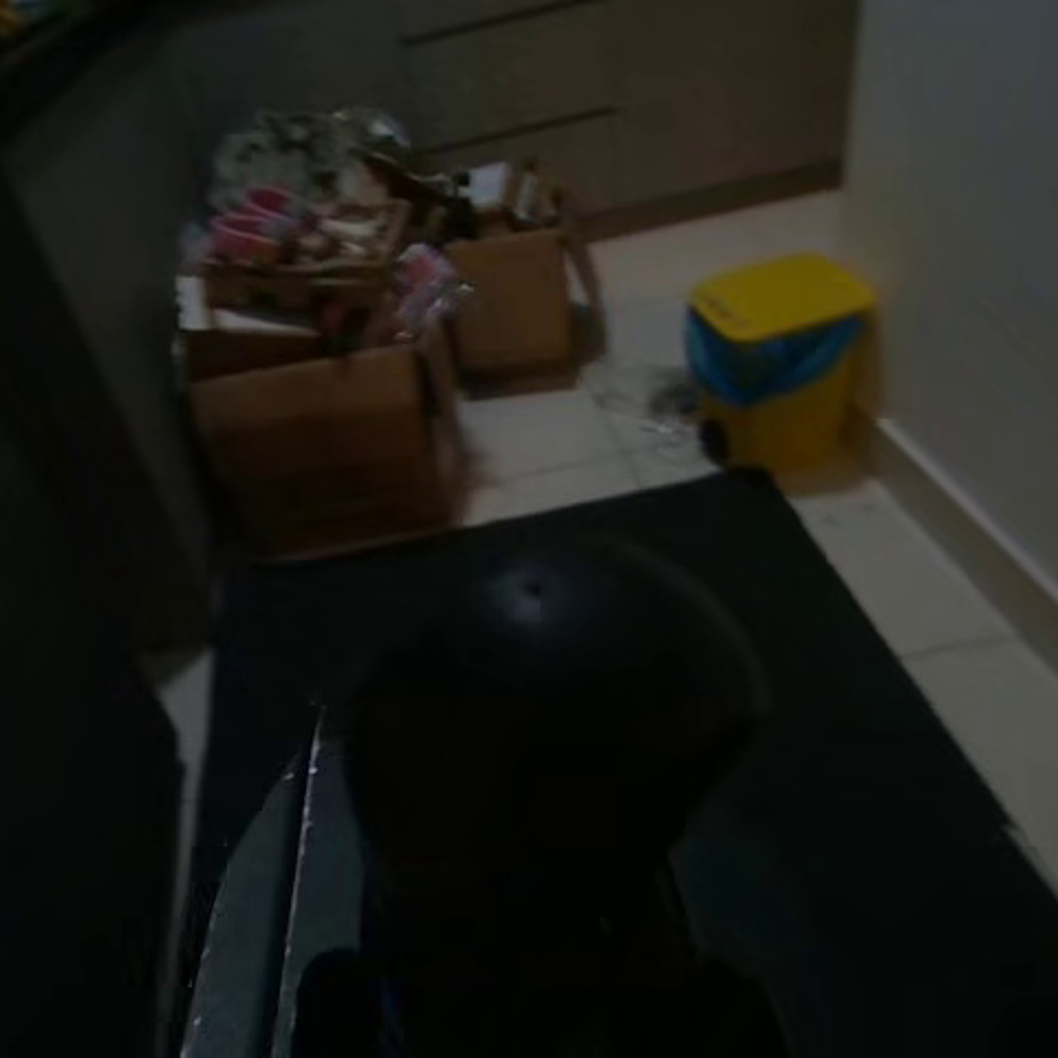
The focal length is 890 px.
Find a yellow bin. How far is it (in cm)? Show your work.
Pixel: (776, 355)
Endpoints: (688, 365), (878, 365)
Size in the image = 878 - 688 = 190 px
True size ≈ 25.0 cm
Depth = focal length * true size / size in the image = 890 * 25.0 / 190 = 117.1 cm
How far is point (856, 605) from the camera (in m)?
1.09
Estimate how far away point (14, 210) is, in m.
0.90
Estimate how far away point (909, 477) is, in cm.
116.9
